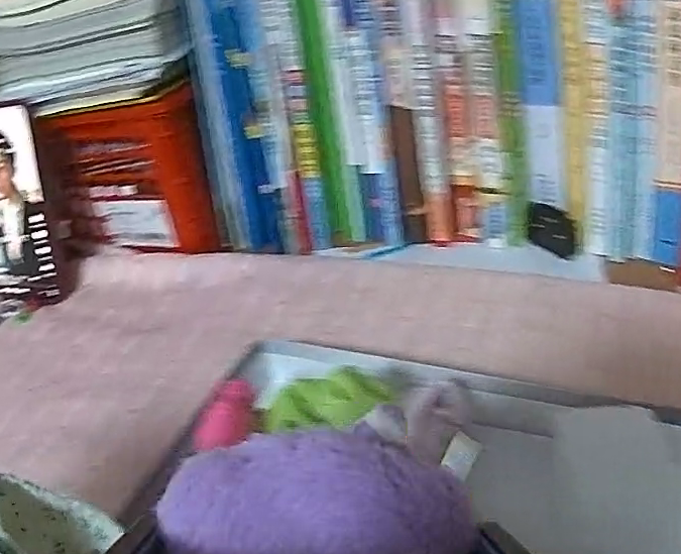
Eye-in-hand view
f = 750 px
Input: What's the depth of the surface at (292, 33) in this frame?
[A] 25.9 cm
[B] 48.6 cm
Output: B
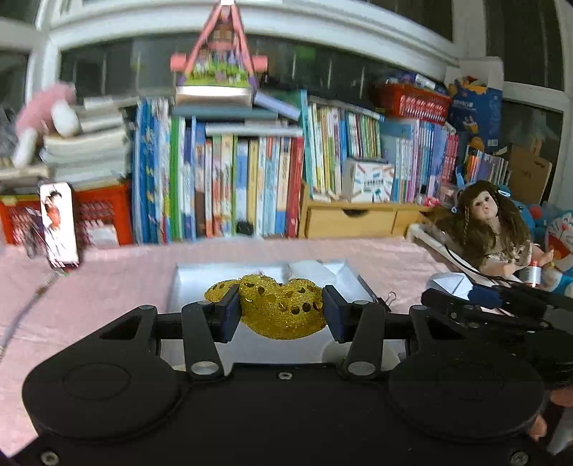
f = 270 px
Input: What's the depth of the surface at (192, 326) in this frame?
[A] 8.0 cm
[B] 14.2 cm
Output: A
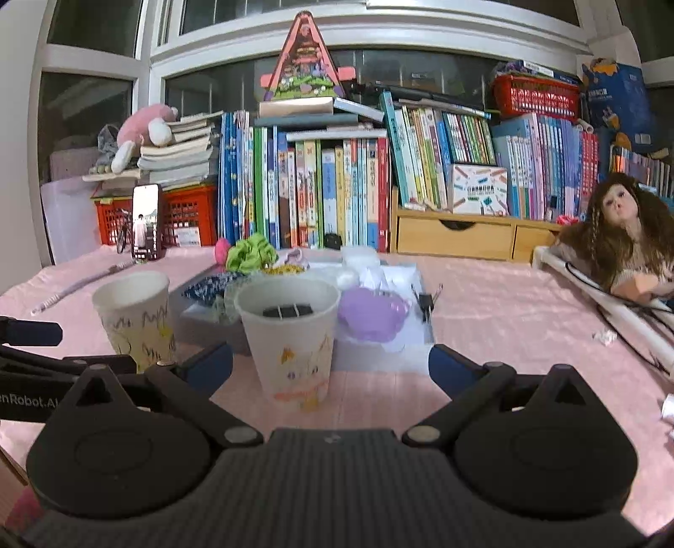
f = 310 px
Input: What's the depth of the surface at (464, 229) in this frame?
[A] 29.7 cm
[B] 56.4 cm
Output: B
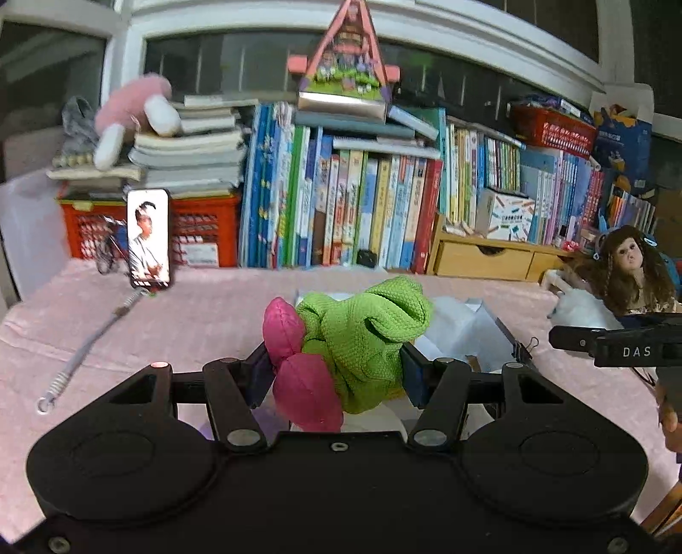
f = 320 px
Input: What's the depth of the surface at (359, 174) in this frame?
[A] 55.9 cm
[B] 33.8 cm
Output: A
